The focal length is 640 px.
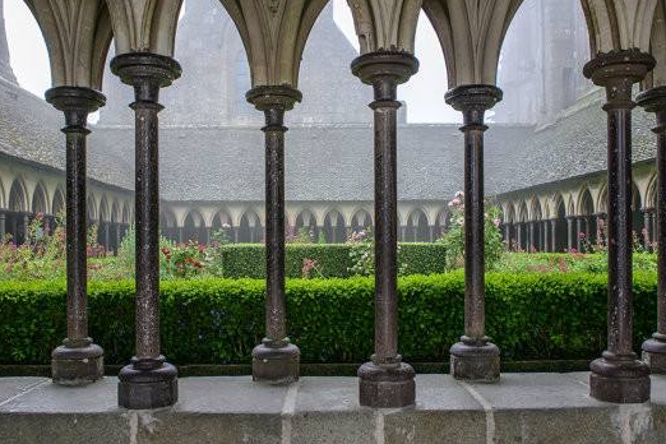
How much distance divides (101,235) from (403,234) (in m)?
12.2

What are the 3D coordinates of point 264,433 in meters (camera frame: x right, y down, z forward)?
(-0.42, 1.28, 3.92)

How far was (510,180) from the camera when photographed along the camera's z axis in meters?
25.8

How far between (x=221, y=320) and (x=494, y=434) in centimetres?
244

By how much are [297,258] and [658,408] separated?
32.0 ft

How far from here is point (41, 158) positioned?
706 inches

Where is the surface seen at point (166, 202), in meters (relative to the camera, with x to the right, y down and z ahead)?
(-6.94, -0.82, 26.25)

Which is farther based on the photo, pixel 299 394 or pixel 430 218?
pixel 430 218

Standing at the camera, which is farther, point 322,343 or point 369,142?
point 369,142

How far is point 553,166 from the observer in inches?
873

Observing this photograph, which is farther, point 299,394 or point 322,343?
point 322,343

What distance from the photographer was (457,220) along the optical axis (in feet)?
39.7

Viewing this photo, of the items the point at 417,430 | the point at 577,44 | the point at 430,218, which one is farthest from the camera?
the point at 577,44

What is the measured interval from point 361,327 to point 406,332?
15.6 inches

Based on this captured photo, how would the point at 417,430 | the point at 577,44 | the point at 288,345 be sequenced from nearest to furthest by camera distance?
the point at 417,430 < the point at 288,345 < the point at 577,44

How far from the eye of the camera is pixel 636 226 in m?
20.3

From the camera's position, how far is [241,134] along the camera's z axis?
96.4ft

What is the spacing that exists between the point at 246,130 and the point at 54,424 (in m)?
26.4

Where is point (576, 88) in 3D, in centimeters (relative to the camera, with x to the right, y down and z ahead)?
(1258, -694, 3387)

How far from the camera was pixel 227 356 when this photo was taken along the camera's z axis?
5.44 metres

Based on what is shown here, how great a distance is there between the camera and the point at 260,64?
5056mm

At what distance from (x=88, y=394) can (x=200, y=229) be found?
2319 centimetres

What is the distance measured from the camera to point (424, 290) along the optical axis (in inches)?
221
